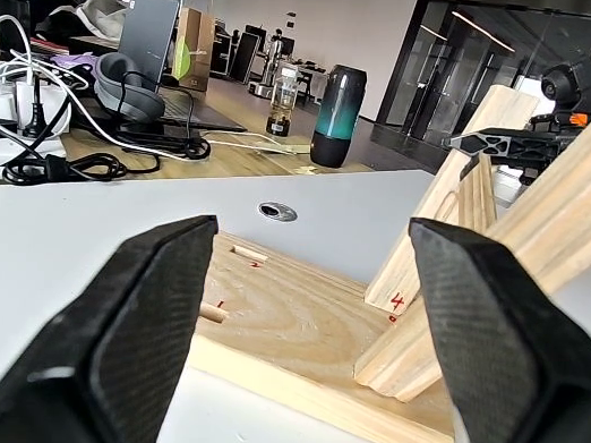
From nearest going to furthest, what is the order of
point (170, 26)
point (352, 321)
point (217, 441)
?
point (217, 441) → point (352, 321) → point (170, 26)

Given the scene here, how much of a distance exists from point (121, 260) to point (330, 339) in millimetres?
213

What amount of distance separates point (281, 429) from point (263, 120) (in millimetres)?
988

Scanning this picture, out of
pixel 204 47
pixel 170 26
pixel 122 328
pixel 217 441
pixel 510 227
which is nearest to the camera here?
pixel 122 328

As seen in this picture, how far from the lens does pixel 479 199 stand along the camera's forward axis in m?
0.22

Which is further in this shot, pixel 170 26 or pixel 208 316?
pixel 170 26

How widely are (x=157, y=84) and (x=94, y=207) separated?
17.26 inches

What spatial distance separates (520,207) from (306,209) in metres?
0.41

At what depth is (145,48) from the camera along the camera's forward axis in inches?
30.62

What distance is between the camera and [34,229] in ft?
1.09

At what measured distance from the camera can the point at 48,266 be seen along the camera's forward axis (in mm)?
295

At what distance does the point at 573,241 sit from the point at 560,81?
20.8 cm

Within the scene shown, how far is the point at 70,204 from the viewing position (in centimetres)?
38.4

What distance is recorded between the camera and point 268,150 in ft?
2.65

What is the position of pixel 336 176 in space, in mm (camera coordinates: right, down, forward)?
(92, -101, 751)

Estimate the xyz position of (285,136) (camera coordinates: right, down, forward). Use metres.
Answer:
(-0.027, -0.241, 0.968)

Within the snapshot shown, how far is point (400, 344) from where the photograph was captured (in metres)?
0.20

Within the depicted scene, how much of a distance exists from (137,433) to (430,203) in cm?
25.9

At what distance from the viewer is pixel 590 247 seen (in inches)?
4.87

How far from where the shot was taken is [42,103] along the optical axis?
470 millimetres

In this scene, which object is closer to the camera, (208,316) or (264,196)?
(208,316)

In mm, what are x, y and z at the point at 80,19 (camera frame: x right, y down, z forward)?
(-807, -761, 1332)

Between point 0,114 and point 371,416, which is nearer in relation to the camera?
point 371,416
